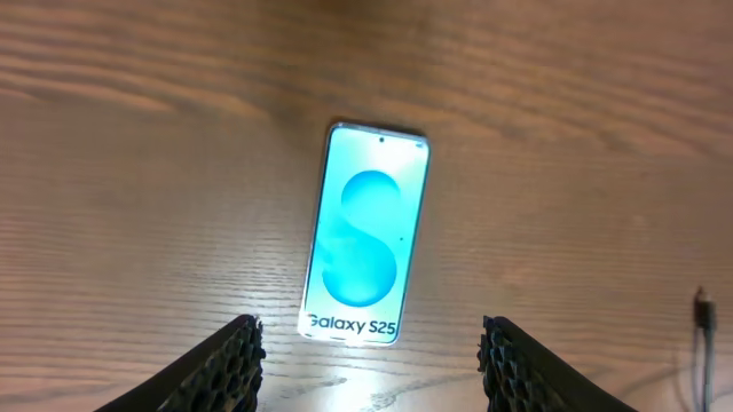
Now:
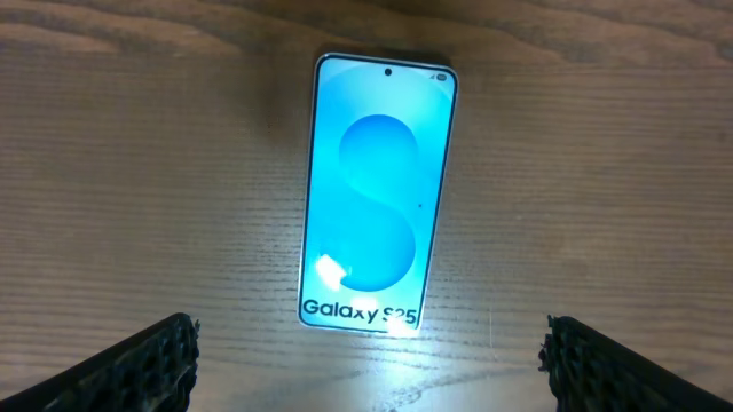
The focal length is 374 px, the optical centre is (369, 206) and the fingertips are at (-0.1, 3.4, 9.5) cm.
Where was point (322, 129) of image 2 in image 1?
[330, 179]
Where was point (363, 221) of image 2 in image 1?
[358, 250]
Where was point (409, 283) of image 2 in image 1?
[390, 300]
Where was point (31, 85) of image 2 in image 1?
[100, 133]
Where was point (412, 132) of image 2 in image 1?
[397, 184]
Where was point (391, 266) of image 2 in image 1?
[377, 286]
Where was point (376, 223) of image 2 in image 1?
[367, 252]
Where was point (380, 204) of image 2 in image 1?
[371, 237]
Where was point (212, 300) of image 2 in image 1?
[227, 315]
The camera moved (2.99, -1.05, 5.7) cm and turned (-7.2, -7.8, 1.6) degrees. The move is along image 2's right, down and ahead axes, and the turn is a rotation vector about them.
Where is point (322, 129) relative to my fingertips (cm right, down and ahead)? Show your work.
Same point in image 1: (330, 179)
Lens distortion: small
Without the rotation = (330, 179) rotated by (7.2, 7.8, -1.6) degrees = (379, 132)
Shift in x = 379 - 322 = 57 px
Pixels from centre = 379 - 369 = 10 px
Depth = (focal length · move right - pixels from centre · move ahead) / shift = (374 · 2.99 - 10 · 5.7) / 57 = (1118.26 - 57) / 57 = 1061.26 / 57 = 18.6 cm
Right of the camera = (x - centre x) · depth / focal length = (322 - 369) · 18.6 / 374 = -2.3 cm
Down from the camera = (y - centre y) · depth / focal length = (129 - 206) · 18.6 / 374 = -3.8 cm
Offset = (right, down, depth) - fingertips = (-2.3, -3.8, 18.6) - (-0.1, 3.4, 9.5) = (-2.2, -7.2, 9.1) cm
If I closed now, would that point be between the fingertips? no
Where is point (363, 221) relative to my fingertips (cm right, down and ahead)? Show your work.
Same point in image 1: (358, 250)
Lens distortion: small
Without the rotation = (358, 250) rotated by (7.2, 7.8, -1.6) degrees = (410, 202)
Shift in x = 410 - 363 = 47 px
Pixels from centre = 410 - 369 = 41 px
Depth = (focal length · move right - pixels from centre · move ahead) / shift = (374 · 2.99 - 41 · 5.7) / 47 = (1118.26 - 233.7) / 47 = 884.56 / 47 = 18.8 cm
Right of the camera = (x - centre x) · depth / focal length = (363 - 369) · 18.8 / 374 = -0.3 cm
Down from the camera = (y - centre y) · depth / focal length = (221 - 206) · 18.8 / 374 = 0.8 cm
Offset = (right, down, depth) - fingertips = (-0.3, 0.8, 18.8) - (-0.1, 3.4, 9.5) = (-0.2, -2.6, 9.3) cm
If I closed now, would that point be between the fingertips? no
